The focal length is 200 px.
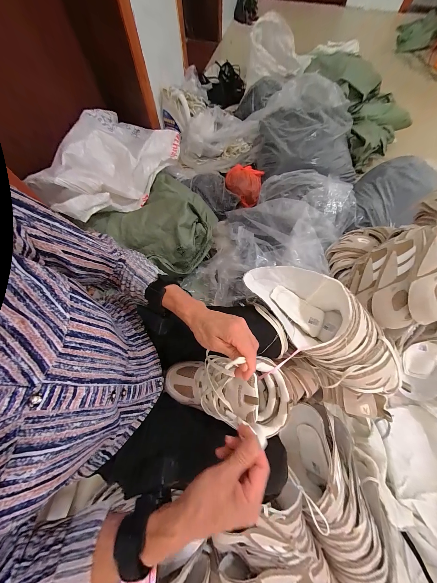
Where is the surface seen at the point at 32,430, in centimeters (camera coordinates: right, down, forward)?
(-16.7, 12.5, 18.1)

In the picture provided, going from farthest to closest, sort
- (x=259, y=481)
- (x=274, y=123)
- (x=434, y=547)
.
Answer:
(x=274, y=123)
(x=434, y=547)
(x=259, y=481)

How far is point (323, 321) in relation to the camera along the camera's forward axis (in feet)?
1.581

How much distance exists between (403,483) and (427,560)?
6.59 inches

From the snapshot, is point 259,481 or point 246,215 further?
point 246,215

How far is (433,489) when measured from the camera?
0.637 metres

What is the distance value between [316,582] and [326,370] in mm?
430

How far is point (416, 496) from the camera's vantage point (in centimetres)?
61.9

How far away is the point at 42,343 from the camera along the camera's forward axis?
0.601 feet

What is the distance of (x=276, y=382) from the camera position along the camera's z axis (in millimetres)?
358

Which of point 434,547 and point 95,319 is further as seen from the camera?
point 434,547

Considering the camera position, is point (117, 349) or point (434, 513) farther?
point (434, 513)

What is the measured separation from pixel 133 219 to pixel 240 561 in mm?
1014

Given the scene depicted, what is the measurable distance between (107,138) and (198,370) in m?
0.947

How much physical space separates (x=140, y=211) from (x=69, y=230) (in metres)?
0.595

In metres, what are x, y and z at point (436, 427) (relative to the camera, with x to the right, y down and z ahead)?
(0.728, 0.456, 0.673)

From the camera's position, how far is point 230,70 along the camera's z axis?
126.6 centimetres

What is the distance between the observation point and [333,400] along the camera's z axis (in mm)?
481

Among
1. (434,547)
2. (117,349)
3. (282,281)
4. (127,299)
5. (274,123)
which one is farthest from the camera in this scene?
(274,123)

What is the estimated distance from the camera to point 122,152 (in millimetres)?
831

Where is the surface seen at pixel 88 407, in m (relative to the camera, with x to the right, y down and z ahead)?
(-0.146, 0.130, 0.226)

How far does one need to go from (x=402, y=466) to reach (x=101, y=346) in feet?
3.179

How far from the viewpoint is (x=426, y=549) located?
0.567m
